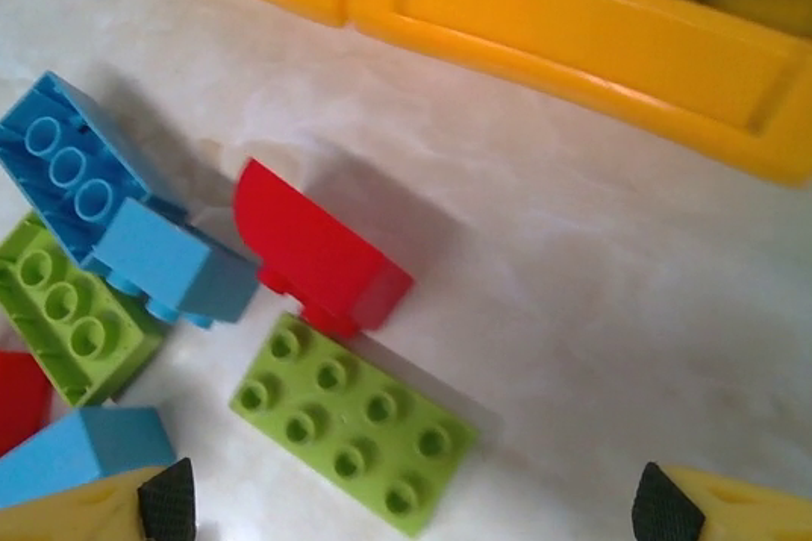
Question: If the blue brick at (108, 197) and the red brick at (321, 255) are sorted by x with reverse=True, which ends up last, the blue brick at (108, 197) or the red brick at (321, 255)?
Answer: The blue brick.

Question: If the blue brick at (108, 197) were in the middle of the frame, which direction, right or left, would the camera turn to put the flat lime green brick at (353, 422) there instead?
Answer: Right.

